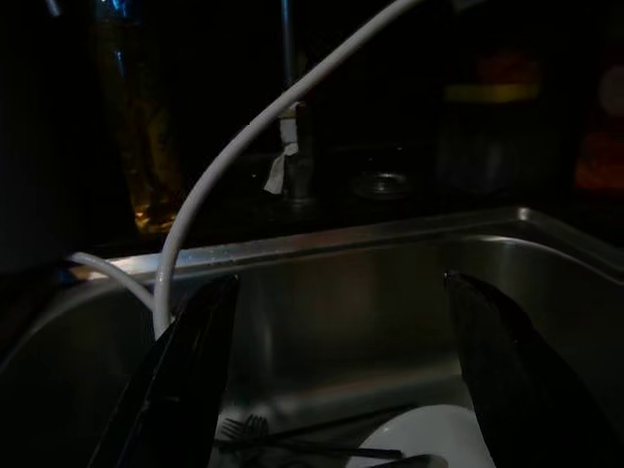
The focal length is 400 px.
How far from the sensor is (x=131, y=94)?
1.192ft

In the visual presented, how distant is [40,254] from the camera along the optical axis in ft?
1.181

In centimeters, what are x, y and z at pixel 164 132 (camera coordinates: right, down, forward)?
(-14.6, -9.5, 38.9)

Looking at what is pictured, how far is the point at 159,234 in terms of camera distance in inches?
16.48

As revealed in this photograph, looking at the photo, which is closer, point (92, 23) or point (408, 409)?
point (92, 23)

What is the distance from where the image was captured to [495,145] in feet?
1.469

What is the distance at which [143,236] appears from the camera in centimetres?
41.7

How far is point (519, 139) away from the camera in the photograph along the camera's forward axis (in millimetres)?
447

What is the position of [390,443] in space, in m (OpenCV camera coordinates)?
(0.080, 0.219, 0.399)

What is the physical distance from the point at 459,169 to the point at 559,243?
5.40 inches

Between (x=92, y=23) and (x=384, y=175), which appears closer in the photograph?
(x=92, y=23)

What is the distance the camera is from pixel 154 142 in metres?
0.383

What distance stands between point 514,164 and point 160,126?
15.43 inches

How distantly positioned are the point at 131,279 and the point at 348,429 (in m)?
0.283

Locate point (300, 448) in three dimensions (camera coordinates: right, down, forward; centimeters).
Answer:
(-1.2, 23.3, 41.2)

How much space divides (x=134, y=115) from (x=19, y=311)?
196 millimetres

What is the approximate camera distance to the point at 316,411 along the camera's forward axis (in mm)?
453

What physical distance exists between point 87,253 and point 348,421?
33.2 centimetres

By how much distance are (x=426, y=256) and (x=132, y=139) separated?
325mm

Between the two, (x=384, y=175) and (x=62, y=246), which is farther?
(x=384, y=175)

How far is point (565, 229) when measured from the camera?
1.332 ft
